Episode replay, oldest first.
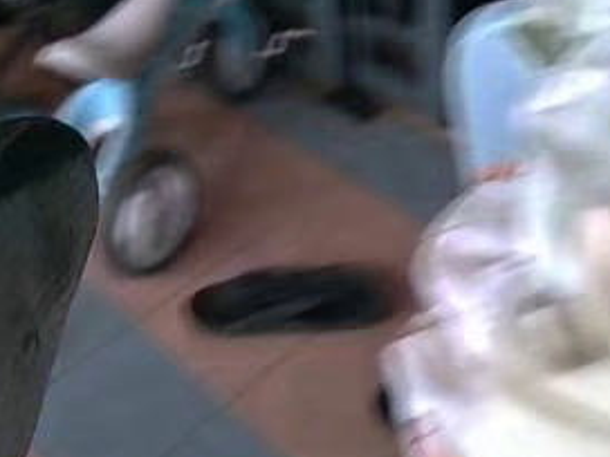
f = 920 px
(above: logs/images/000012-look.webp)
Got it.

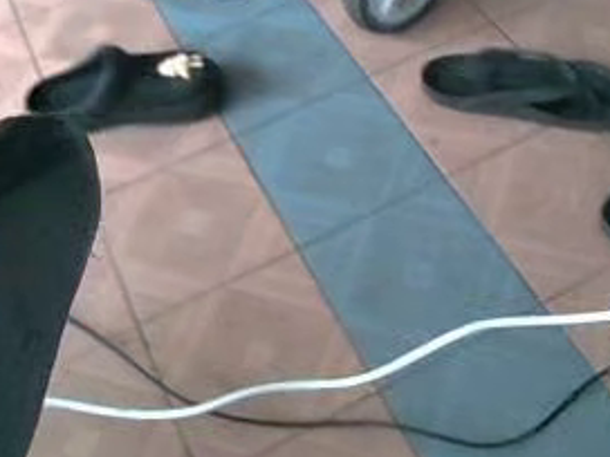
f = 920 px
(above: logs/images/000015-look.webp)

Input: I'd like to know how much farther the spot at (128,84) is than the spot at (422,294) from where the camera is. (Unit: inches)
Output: 6.3
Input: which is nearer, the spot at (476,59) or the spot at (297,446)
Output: spot at (297,446)
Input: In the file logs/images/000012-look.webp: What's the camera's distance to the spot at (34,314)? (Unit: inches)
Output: 3.4
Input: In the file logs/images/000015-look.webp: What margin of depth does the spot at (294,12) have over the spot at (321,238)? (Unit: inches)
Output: 8.1
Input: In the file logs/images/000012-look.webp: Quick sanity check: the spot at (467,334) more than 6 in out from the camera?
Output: yes
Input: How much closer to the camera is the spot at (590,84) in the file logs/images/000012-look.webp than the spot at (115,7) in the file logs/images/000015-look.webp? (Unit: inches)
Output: 38.3
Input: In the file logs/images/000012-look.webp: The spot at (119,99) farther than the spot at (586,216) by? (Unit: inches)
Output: 36.1
